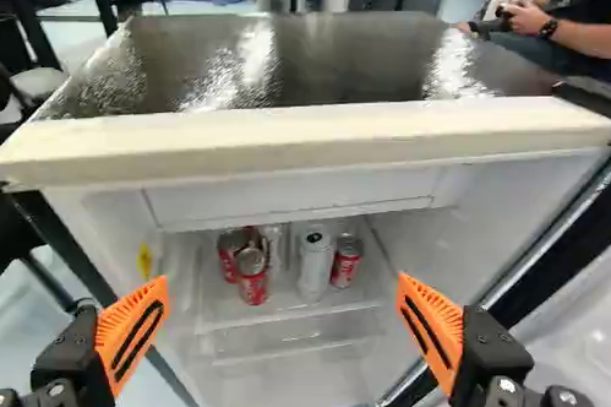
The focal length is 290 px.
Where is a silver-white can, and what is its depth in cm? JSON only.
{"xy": [315, 238], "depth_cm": 46.4}
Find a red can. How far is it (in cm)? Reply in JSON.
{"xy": [348, 244], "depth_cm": 51.1}
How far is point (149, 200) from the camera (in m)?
0.287
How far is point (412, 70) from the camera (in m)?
0.251
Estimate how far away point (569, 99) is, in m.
0.214
